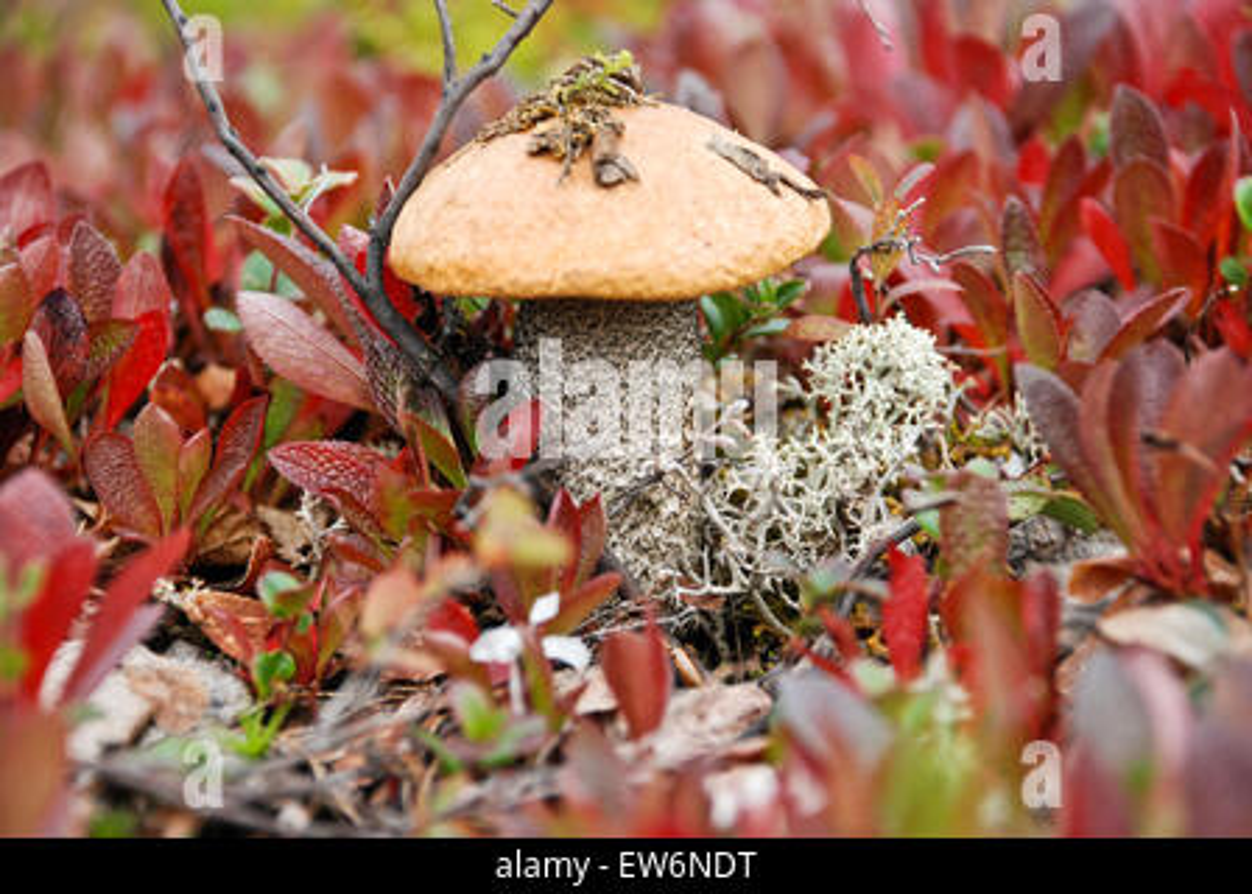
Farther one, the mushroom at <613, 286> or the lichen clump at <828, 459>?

The lichen clump

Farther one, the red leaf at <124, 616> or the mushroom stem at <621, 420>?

The mushroom stem

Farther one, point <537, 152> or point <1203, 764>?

Point <537, 152>

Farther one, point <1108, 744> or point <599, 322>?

Point <599, 322>

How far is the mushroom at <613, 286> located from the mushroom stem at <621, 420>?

0.046 m

